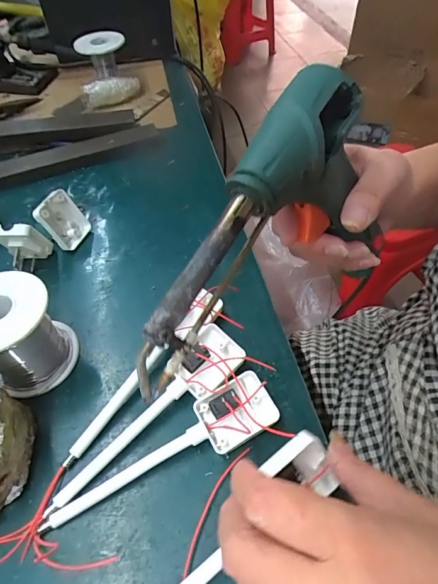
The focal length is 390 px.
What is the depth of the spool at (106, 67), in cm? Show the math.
Opposite edges: (98, 31), (114, 105)
True size ~ 10.5 cm
Size in the image = sqrt((114 - 98)**2 + (105 - 31)**2) = 76 px
Depth = focal length * true size / size in the image = 390 * 10.5 / 76 = 53.9 cm
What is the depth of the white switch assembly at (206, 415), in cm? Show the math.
Opposite edges: (44, 528), (264, 388)
True size ~ 16.6 cm
Size in the image = sqrt((264 - 44)**2 + (528 - 388)**2) = 261 px
Depth = focal length * true size / size in the image = 390 * 16.6 / 261 = 24.8 cm
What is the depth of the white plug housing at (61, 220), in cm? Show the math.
Opposite edges: (44, 198), (83, 241)
True size ~ 5.4 cm
Size in the image = sqrt((83 - 44)**2 + (241 - 198)**2) = 58 px
Depth = focal length * true size / size in the image = 390 * 5.4 / 58 = 36.3 cm
